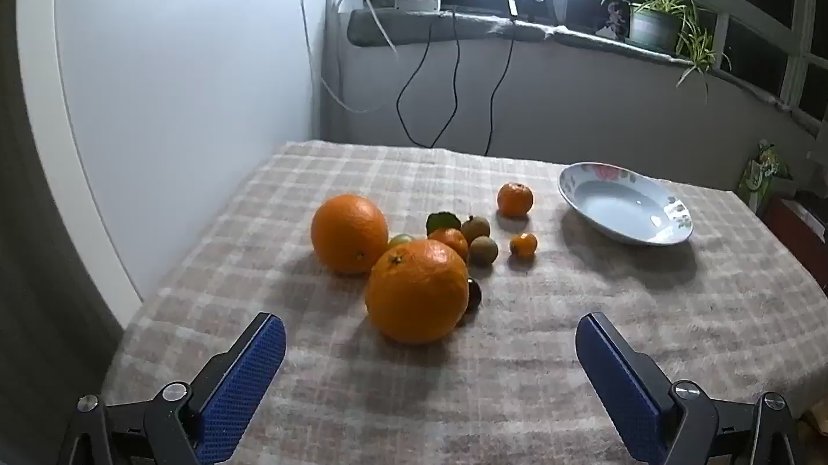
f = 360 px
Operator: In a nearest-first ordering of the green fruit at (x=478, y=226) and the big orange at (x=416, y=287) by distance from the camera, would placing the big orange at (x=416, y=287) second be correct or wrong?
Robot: wrong
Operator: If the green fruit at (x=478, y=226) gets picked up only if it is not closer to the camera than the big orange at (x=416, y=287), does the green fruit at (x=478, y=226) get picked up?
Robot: yes
